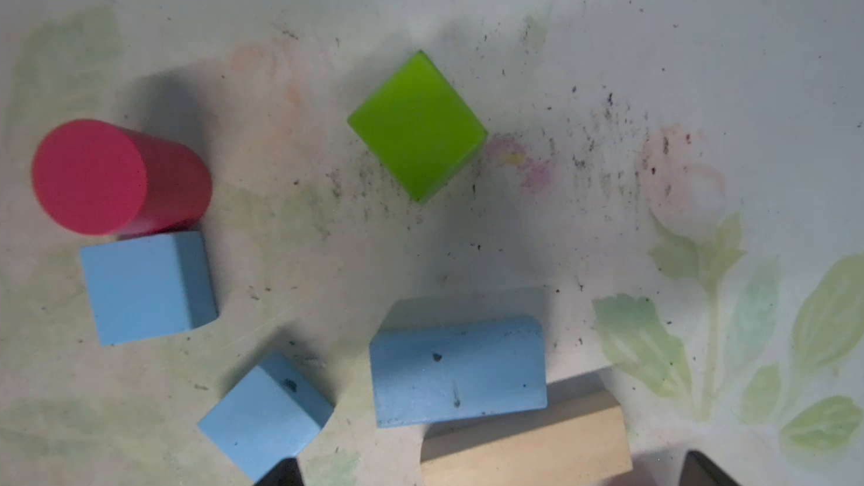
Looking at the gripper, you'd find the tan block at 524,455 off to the right in this shot.
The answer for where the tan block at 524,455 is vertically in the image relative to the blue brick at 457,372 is down.
